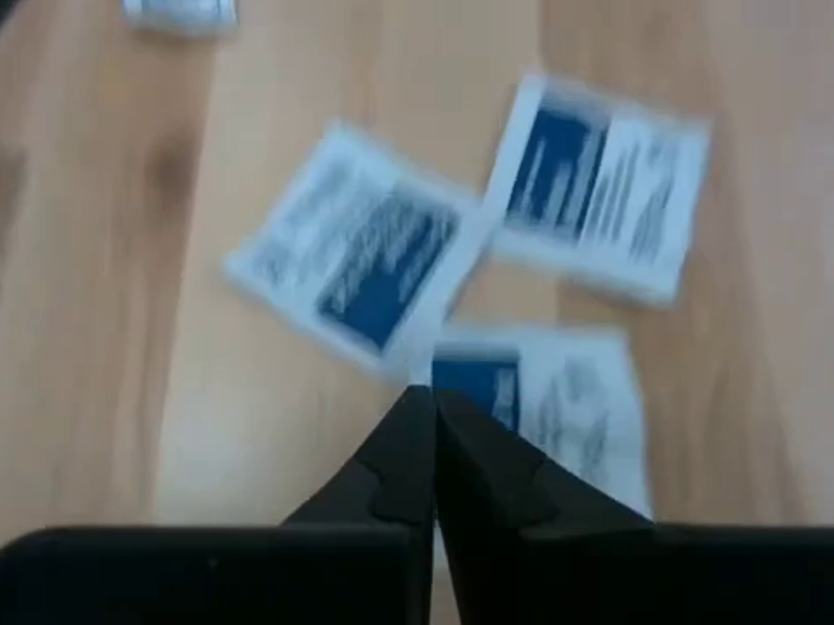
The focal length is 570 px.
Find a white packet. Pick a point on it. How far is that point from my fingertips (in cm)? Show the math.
Where the fingertips would meet: at (434, 416), depth ≈ 11.0 cm
White packet: at (600, 164), depth ≈ 13.6 cm
Forward = object depth - fingertip depth = 13.6 - 11.0 = 2.6 cm
Right of the fingertips ≈ 4.3 cm
Down from the fingertips ≈ -5.6 cm
Distance = √(forward² + right² + down²) = √(2.6² + 4.3² + (-5.6)²) = 7.5 cm
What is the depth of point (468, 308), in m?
0.126
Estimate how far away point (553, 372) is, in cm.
12.2
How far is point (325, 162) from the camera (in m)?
0.137
